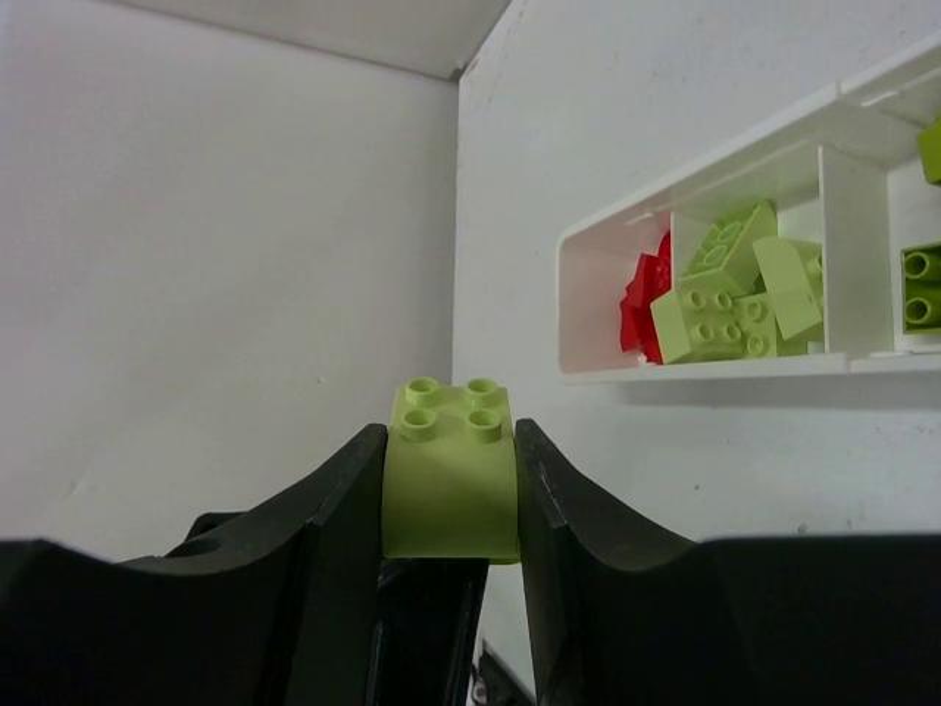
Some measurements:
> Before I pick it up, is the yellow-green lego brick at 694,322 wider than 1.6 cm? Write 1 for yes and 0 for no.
1
